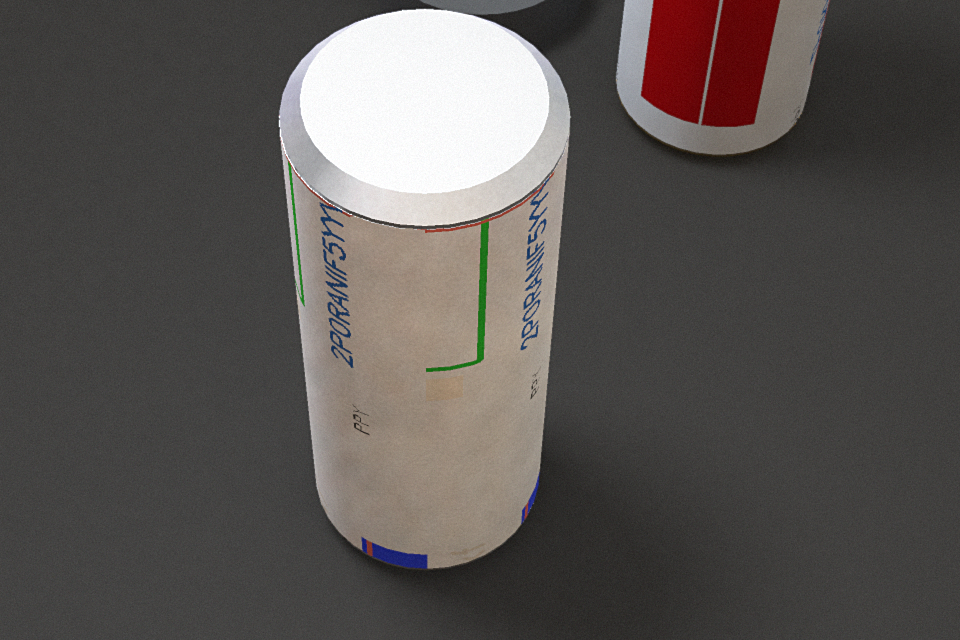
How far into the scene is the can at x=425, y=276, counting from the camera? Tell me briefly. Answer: Looks like 33 centimetres.
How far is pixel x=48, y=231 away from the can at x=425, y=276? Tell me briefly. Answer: They're about 18 centimetres apart.
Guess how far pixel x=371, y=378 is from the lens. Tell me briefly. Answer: Close to 36 centimetres.
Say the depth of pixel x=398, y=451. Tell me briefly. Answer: The depth is 38 centimetres.
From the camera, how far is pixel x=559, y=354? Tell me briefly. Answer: Approximately 46 centimetres.
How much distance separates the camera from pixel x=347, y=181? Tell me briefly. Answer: Somewhere near 32 centimetres.
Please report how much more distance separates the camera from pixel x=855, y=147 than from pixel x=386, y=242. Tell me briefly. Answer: 18 centimetres.
